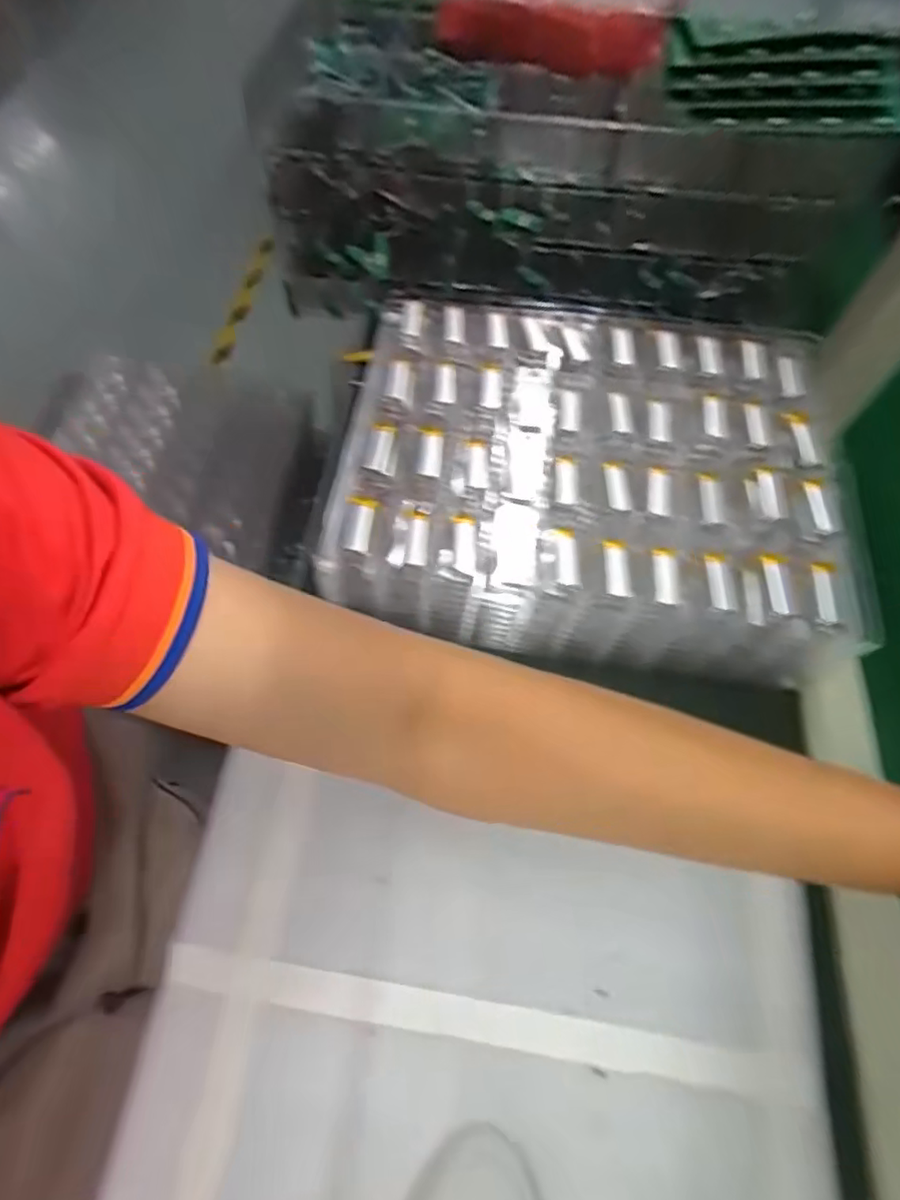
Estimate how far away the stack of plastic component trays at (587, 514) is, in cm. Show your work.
Endpoints: (322, 510), (856, 569)
Real span ≈ 37.3 cm
Apparent span = √((856 - 322)² + (569 - 510)²) = 537 px
Focal length ≈ 610 px
Depth = focal length × real span / apparent span = 610 × 37.3 / 537 = 42.4 cm
